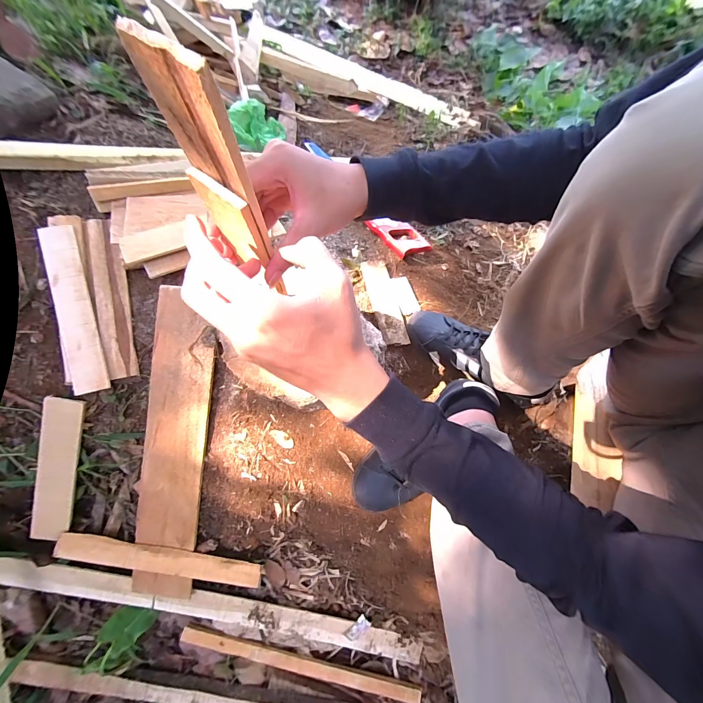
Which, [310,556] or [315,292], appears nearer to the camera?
[315,292]

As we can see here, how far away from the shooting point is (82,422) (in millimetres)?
518

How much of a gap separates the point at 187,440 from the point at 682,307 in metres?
0.62

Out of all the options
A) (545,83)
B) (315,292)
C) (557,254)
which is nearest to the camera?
(315,292)

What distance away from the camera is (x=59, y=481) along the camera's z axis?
53.2cm

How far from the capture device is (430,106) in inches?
45.39

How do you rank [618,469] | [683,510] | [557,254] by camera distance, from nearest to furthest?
1. [557,254]
2. [683,510]
3. [618,469]

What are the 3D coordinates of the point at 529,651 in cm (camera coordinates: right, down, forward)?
(14.7, 24.8, 25.4)

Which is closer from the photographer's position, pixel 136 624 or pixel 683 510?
pixel 683 510

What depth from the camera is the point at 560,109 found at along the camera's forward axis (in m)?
1.01

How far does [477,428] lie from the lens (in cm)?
40.6

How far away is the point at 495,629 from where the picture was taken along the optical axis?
27.2cm

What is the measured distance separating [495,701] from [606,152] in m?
0.41

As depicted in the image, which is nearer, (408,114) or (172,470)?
(172,470)

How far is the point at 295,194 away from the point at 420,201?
0.13 meters

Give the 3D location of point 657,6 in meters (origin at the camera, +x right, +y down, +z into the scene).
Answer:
(1.358, -1.530, 1.364)

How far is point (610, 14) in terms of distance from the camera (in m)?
1.39

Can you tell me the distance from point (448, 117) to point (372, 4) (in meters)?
0.95

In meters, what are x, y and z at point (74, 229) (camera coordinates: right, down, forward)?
(-0.476, -0.209, 0.528)

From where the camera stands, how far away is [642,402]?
1.136 feet

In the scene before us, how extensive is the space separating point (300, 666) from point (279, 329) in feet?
2.31

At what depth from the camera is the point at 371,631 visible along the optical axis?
564 mm

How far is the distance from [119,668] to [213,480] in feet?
1.23
